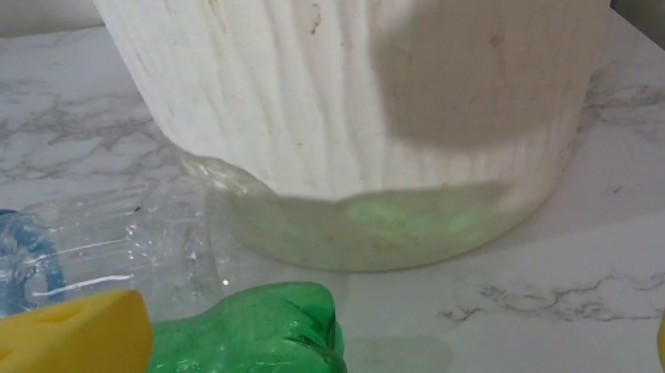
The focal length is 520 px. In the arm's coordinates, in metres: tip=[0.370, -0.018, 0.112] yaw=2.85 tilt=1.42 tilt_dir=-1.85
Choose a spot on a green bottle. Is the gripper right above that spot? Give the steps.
Green bottle: pixel (243, 361)
Going straight down, the gripper lands: below the picture
Offset right in the picture ~ -0.043 m
Offset up in the picture ~ 0.016 m
Picture right, in the arm's axes = (cos(yaw), sin(yaw)) = (cos(2.85), sin(2.85)) = (-0.958, 0.287)
Picture up, in the arm's axes = (-sin(yaw), cos(yaw)) = (-0.287, -0.958)
Move = offset right * picture right + offset up * picture up = -0.043 * (-0.958, 0.287) + 0.016 * (-0.287, -0.958) = (0.037, -0.028) m
Goal = tip + move = (0.370, -0.018) + (0.037, -0.028) = (0.407, -0.046) m
Length of the move = sqrt(0.037**2 + (-0.028)**2) = 0.046 m
Lined up (within 0.02 m)? 0.046 >= 0.02, so no
